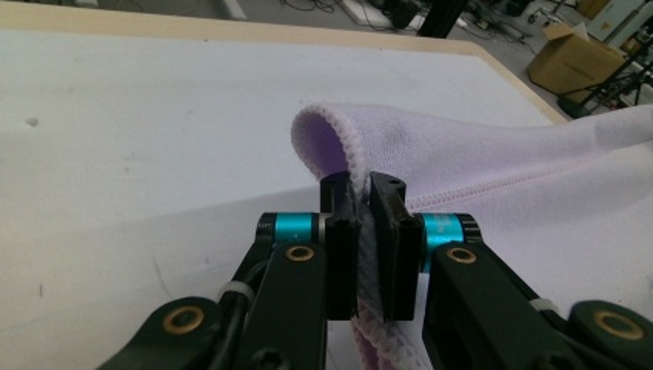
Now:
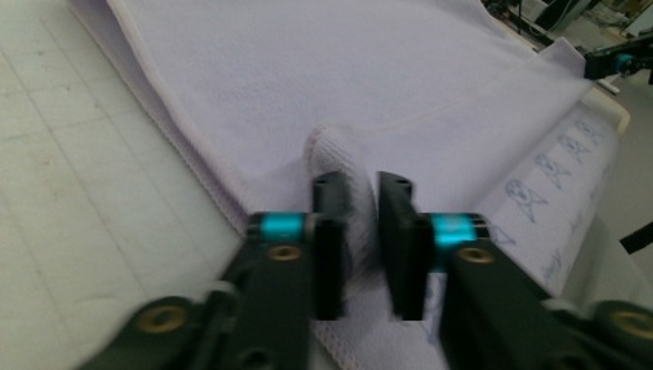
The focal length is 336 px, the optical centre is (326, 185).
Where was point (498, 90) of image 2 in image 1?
out of view
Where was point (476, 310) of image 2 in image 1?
on the gripper
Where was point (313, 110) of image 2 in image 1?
out of view
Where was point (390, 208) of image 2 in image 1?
on the gripper
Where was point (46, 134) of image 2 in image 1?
out of view
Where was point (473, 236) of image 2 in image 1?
on the gripper
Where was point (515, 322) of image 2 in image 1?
on the gripper
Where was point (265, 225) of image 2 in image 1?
on the gripper
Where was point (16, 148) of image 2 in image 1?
out of view
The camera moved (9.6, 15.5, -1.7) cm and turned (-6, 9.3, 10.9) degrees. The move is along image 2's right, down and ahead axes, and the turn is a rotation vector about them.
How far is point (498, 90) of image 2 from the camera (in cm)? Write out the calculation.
In image 1: out of view, so can't triangulate
Estimated depth ≈ 26.0 cm
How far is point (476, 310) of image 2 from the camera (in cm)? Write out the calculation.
In image 1: it moves with the camera, so can't triangulate
Estimated depth ≈ 5.8 cm
